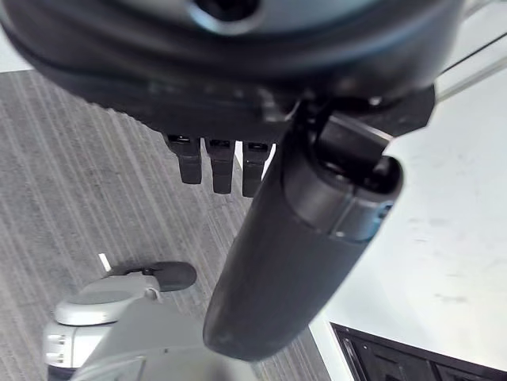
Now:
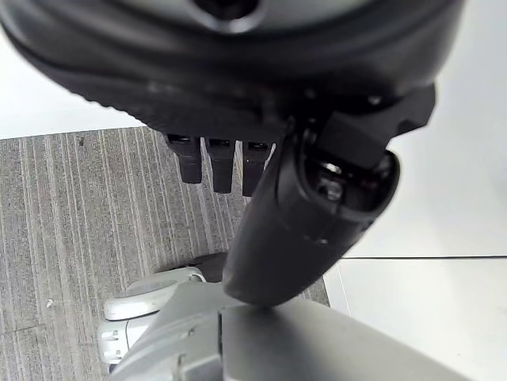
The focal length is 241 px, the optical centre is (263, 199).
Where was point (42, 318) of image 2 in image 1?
out of view
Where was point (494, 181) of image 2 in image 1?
hidden
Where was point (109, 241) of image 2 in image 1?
[27, 196]
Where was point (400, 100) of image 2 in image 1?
on the gripper
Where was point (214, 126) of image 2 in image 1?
on the gripper
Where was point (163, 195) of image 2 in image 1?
[81, 144]
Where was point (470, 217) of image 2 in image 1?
hidden
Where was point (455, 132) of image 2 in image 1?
hidden
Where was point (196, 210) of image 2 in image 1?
[123, 156]
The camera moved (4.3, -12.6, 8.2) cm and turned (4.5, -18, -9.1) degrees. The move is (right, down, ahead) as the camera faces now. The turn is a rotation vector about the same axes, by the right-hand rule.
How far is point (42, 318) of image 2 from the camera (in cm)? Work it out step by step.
Same point in image 1: out of view, so can't triangulate
Depth by eye ~ 52.0 cm
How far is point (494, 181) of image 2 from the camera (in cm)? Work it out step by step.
Same point in image 1: hidden, so can't triangulate
Depth by eye ~ 23.3 cm
